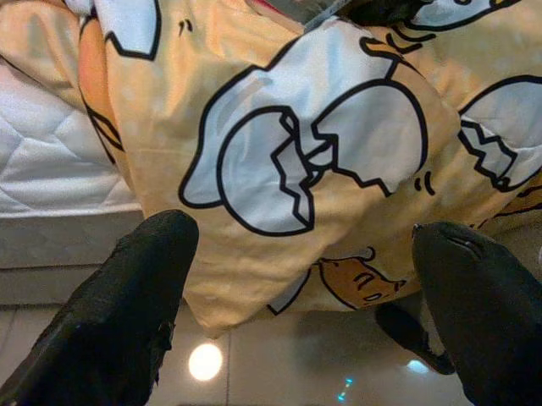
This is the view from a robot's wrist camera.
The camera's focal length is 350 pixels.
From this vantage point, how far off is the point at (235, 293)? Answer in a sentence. From the viewpoint of this photo, the point at (235, 293) is 386 mm away.
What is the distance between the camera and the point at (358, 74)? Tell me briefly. The depth at the point at (358, 74) is 306 mm.
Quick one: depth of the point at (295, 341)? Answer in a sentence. Measured from the camera, the point at (295, 341) is 794 mm away.
